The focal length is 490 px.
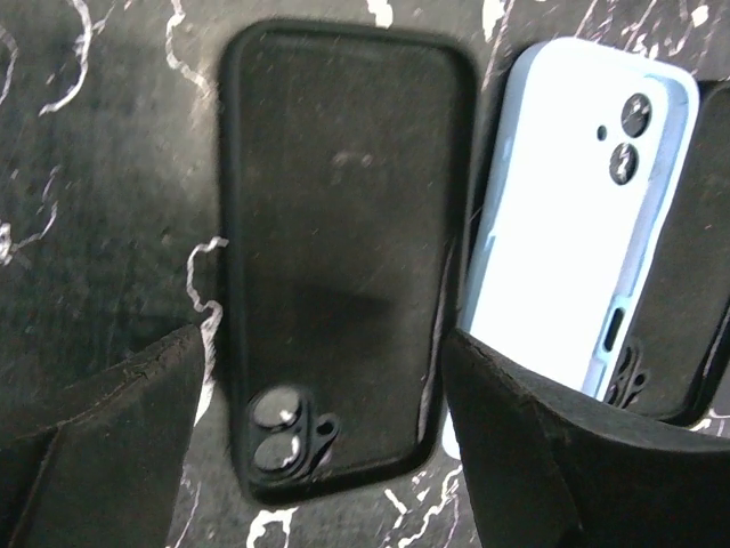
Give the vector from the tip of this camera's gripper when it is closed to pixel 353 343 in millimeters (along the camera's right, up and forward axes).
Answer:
(9, -4, 20)

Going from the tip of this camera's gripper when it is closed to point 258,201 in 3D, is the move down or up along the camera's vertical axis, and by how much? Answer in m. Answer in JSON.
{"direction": "up", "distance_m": 0.040}

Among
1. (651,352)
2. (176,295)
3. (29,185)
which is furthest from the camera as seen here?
(651,352)

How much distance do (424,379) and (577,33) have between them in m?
0.130

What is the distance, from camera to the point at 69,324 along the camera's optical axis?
0.429ft

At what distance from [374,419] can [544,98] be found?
0.415 ft

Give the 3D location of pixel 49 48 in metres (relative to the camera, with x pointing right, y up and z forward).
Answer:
(-0.075, 0.054, 0.111)

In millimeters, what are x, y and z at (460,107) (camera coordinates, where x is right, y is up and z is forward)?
(30, 53, 159)

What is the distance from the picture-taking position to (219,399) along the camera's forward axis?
0.511 feet

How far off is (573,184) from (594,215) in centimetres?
1.8

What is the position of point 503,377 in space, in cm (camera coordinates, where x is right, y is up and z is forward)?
(2.8, -2.1, 10.3)

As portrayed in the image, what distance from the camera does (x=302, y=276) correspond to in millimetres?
154

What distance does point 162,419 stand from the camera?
0.363ft

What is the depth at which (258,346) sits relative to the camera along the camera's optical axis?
155mm

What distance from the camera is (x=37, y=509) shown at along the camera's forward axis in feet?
0.204

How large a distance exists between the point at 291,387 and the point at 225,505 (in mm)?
49

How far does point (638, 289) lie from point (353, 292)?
121 mm

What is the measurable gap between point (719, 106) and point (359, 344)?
0.557 feet

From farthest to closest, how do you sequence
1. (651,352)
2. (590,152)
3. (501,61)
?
1. (651,352)
2. (590,152)
3. (501,61)

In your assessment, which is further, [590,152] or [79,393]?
[590,152]

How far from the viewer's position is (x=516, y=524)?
9.3cm

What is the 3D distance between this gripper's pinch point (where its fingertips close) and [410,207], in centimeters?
5.1

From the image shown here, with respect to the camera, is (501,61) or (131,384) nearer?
(131,384)

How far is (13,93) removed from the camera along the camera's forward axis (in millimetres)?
111

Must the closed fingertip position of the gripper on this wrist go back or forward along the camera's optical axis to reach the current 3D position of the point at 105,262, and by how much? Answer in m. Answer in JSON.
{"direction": "back", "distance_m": 0.019}

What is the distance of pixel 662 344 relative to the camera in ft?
0.761
